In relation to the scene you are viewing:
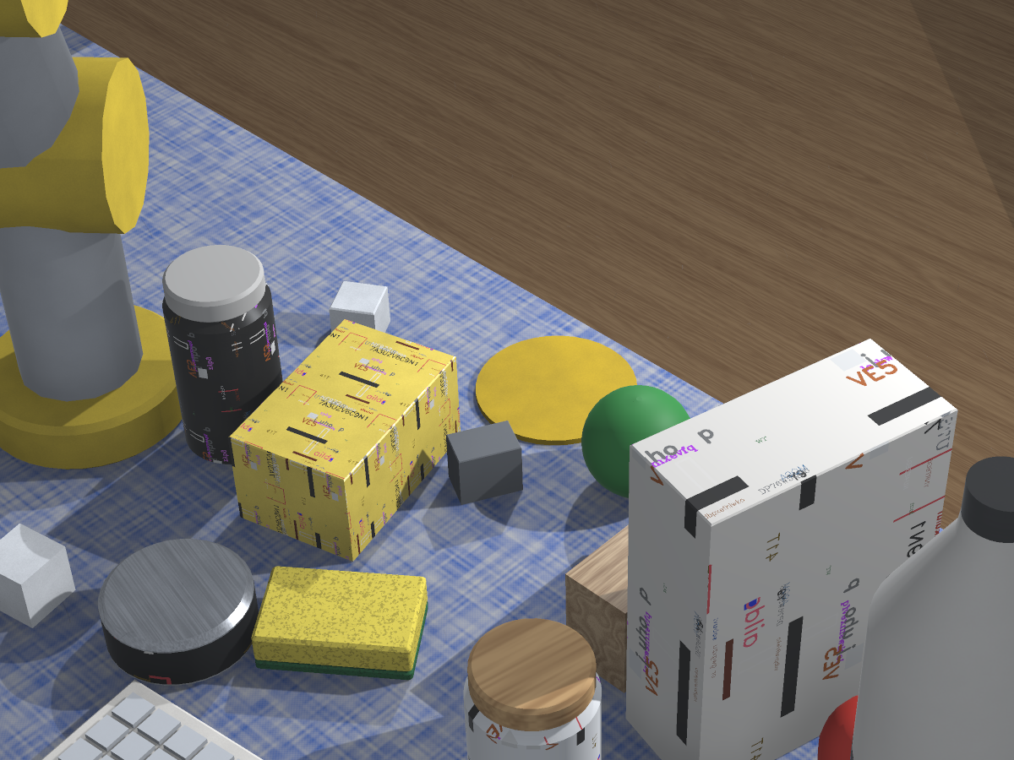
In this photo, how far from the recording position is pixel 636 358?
1288 millimetres

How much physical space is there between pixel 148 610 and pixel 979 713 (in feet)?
1.620

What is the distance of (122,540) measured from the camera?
46.26 inches

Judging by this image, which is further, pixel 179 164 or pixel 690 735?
pixel 179 164

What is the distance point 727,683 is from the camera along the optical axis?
97.1 centimetres

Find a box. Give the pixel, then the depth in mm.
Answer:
[774, 551], 930 mm

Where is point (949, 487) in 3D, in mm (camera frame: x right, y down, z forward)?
(462, 113, 2099)

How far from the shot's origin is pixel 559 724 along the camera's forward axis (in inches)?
35.81

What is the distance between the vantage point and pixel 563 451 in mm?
1223

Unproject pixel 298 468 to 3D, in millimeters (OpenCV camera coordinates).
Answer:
(-117, 50, 1128)

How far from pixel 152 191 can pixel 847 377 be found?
653 mm

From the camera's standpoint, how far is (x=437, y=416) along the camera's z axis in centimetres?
119.7

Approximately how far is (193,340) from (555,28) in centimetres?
176.8

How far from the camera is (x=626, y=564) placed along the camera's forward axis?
1.061 meters

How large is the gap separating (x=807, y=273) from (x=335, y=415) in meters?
1.321

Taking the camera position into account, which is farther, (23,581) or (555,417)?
(555,417)

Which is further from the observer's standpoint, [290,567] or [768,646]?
[290,567]

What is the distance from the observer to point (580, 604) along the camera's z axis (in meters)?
1.061

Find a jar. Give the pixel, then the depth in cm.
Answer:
(532,694), 90.9 cm
